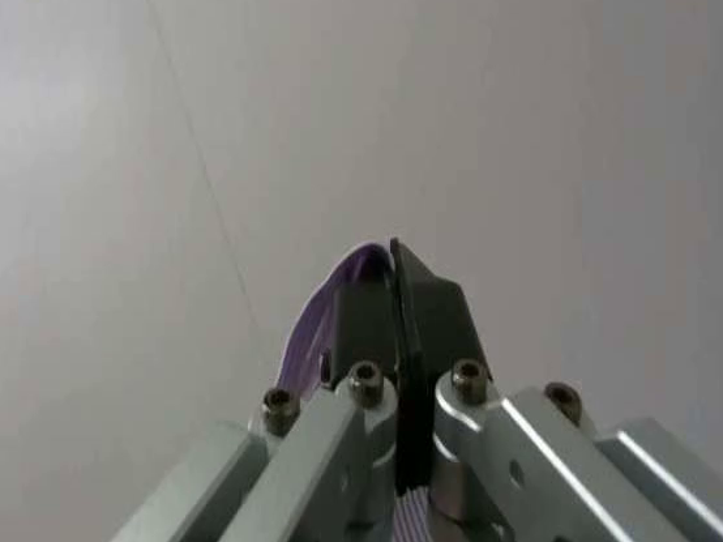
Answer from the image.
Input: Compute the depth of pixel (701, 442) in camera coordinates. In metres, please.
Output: 0.38 m.
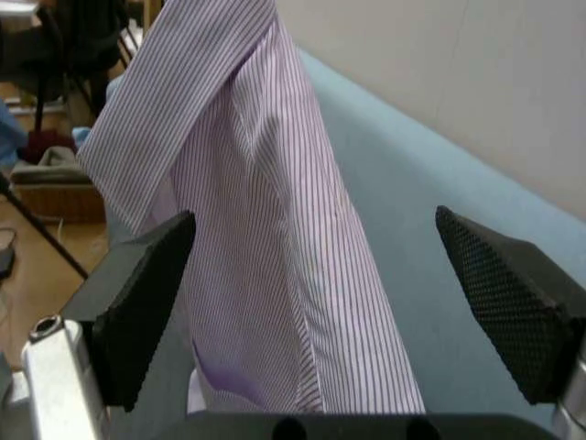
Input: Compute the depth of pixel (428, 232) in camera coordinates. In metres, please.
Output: 0.65 m.
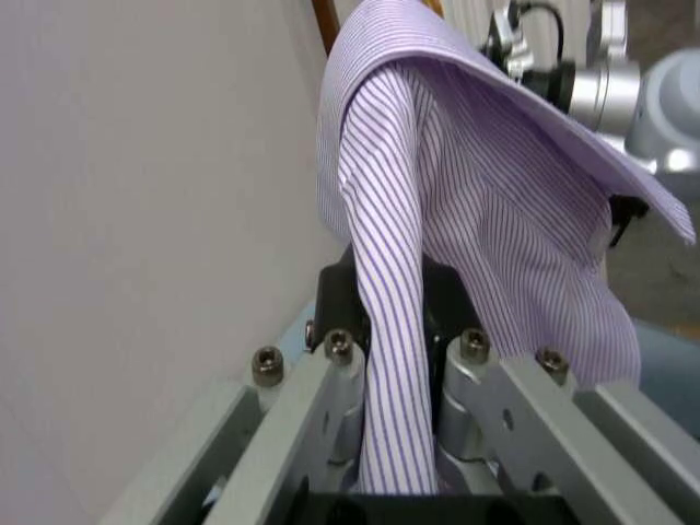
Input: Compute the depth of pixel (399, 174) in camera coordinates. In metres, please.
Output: 0.12 m.
